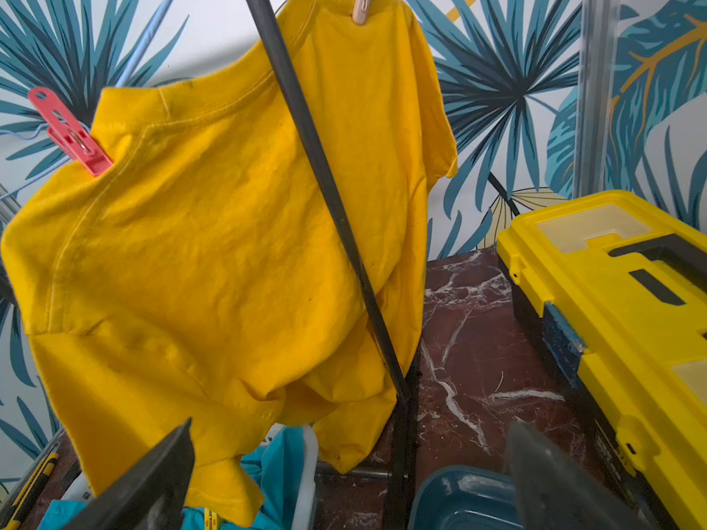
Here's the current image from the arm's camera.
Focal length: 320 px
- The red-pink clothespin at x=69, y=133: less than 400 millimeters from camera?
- Yes
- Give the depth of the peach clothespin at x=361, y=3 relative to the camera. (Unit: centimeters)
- The depth of the peach clothespin at x=361, y=3 is 29.7 centimeters.
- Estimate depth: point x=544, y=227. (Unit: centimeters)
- The camera is separated from point x=544, y=227 by 40.5 centimeters.
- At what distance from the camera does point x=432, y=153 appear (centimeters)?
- The camera sees point x=432, y=153 at a depth of 40.6 centimeters.
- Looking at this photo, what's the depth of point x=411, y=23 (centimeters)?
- Along the camera's viewing axis, point x=411, y=23 is 35.5 centimeters out.
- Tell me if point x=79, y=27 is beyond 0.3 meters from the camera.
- Yes
